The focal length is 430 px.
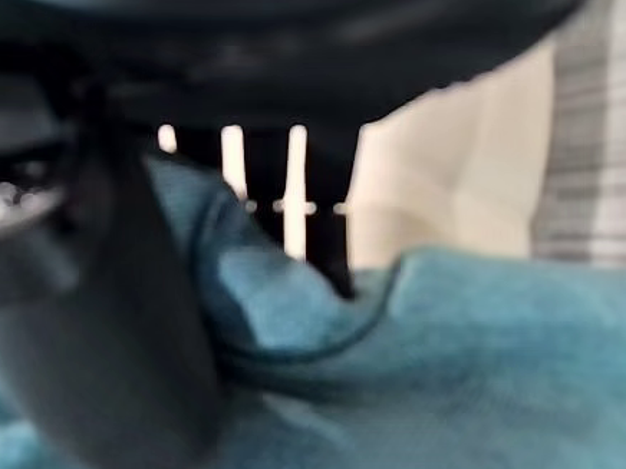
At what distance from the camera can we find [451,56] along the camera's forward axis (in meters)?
0.06

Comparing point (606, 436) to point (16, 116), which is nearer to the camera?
point (16, 116)

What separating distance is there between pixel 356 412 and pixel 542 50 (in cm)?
40.1

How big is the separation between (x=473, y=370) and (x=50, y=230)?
9.8cm

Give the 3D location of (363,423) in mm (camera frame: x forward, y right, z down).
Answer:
(102, 11, 43)

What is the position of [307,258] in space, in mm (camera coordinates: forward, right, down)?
(115, -2, 6)

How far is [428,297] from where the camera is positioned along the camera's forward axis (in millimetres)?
109

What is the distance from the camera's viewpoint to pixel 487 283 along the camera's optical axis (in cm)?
11.7

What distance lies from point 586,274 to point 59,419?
142 millimetres

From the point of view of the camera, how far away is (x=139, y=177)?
2.86 inches

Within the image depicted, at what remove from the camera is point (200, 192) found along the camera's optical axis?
0.09 metres

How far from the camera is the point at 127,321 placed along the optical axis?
7.2 centimetres

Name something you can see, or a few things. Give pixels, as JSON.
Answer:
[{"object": "teal fabric", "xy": [493, 408]}]

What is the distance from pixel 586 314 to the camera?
120mm

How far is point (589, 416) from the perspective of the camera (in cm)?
11.6

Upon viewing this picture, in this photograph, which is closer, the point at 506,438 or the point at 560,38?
the point at 506,438

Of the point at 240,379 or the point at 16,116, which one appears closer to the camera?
the point at 16,116

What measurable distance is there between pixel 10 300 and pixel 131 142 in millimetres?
32
